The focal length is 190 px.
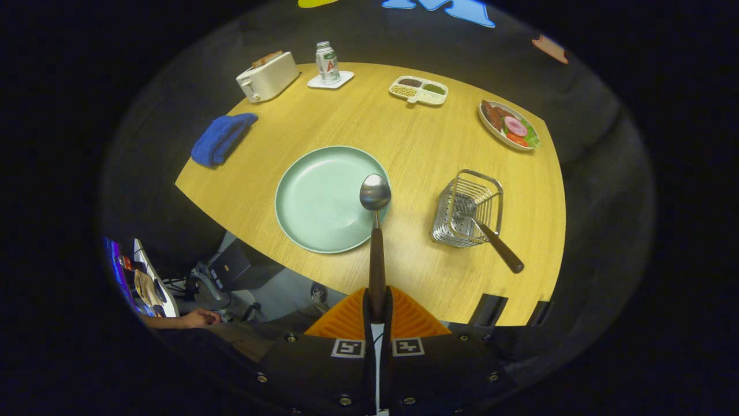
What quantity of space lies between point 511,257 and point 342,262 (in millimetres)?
247

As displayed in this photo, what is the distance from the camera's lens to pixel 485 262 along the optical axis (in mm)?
285

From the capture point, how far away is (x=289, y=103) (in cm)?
43.2

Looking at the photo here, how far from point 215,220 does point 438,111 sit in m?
0.634

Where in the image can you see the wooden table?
(404,150)

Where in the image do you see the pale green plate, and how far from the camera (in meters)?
(323, 199), 0.332 meters

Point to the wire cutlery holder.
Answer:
(468, 209)

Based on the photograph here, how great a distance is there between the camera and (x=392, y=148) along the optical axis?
36.5cm

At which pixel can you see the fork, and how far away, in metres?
(497, 245), 0.174 metres

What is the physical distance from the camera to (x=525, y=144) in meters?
0.336

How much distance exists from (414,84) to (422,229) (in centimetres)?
48.7

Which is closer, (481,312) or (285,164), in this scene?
(481,312)

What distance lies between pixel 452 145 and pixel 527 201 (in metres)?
0.222

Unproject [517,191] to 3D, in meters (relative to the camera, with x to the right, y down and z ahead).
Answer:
(0.309, -0.060, 0.322)

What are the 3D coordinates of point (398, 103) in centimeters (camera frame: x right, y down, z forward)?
(6.2, -33.5, 41.0)

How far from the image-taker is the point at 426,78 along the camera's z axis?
1.499 feet

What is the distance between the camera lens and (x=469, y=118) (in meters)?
0.390

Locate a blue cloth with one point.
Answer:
[221, 138]

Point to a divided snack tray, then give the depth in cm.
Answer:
(418, 91), 40.7 cm

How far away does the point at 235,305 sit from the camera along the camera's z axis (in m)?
1.023

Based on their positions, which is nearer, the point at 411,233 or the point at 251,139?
the point at 411,233

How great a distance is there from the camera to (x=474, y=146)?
1.184ft

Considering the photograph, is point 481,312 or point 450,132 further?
point 450,132
